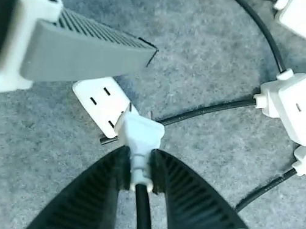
[request] Give the depth of the white socket near <102, 102> relative to the camera.
A) 0.051 m
B) 0.206 m
C) 0.103 m
[reply] B
[request] Is the white two-prong plug near <142, 133> at a shallower depth than the surface at <226, 102>?
A) Yes
B) No
[reply] A
[request] Can you tell how far the grey worktop near <215, 69> is from the camera?
A) 0.022 m
B) 0.104 m
C) 0.229 m
D) 0.047 m
[reply] C
[request] Estimate the camera's range to the surface at <176, 36>.
A) 0.223 m
B) 0.445 m
[reply] A
[request] what's the real distance the white socket near <102, 102> to the grey worktop near <215, 69>
A) 0.060 m
B) 0.098 m
[reply] B
